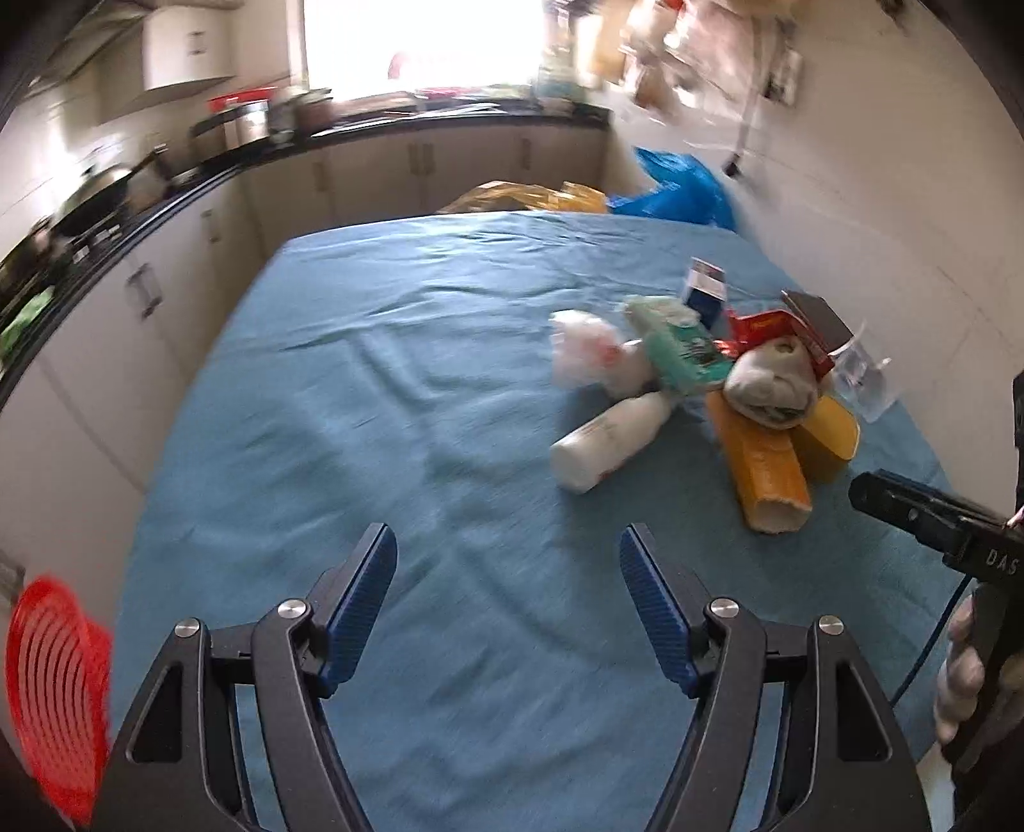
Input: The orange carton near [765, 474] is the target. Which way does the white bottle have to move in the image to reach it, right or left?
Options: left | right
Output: right
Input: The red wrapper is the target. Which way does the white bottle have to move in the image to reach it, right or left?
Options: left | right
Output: right
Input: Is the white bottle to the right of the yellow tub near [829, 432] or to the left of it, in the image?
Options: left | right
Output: left
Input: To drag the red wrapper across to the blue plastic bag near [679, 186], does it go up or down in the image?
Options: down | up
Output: up
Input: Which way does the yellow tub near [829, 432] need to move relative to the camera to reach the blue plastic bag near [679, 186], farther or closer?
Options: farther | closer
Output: farther
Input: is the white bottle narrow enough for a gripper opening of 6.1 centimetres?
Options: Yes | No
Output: Yes
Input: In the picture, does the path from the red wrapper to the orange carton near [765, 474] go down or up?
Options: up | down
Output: down
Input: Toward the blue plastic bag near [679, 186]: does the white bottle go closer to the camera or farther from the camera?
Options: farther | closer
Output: farther
